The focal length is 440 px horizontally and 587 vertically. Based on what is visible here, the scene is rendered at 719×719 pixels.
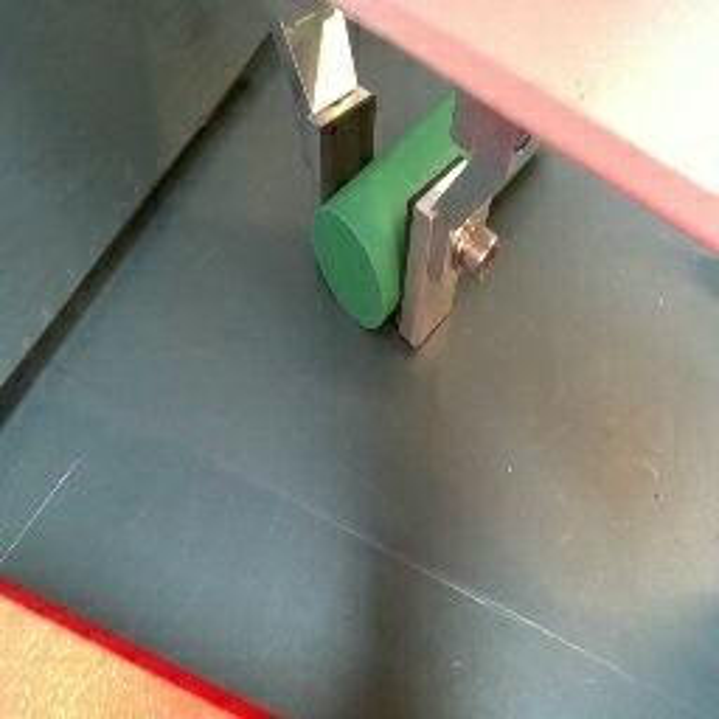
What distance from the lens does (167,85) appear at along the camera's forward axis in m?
0.17

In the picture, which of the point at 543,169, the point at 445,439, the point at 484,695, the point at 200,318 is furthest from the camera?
the point at 543,169

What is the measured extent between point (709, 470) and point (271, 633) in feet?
0.40

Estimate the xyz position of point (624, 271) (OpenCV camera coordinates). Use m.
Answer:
(0.095, -0.024, 0.151)

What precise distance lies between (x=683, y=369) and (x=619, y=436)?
0.099ft

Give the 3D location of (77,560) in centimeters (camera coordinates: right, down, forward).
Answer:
(-7.4, 4.0, 11.8)

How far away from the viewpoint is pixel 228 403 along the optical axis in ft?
0.45

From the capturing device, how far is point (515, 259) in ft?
0.51

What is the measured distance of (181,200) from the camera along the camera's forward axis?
0.18 m

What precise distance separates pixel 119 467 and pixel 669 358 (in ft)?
0.56

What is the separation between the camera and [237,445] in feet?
0.43

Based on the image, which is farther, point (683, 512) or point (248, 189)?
point (248, 189)

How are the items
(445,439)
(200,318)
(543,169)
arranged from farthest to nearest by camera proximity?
(543,169) → (200,318) → (445,439)

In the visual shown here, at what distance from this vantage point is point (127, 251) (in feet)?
0.54

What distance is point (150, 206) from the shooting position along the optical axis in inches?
6.89

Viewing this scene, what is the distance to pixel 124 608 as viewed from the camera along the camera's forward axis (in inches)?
4.44

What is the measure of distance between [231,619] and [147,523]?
1.27 inches

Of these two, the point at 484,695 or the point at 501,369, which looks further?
the point at 501,369

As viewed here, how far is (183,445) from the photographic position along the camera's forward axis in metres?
0.13

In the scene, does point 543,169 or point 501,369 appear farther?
point 543,169

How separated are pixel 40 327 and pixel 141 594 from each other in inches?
2.95

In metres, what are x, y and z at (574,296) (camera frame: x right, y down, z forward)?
(0.075, -0.017, 0.147)

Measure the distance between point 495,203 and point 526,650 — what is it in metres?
0.12
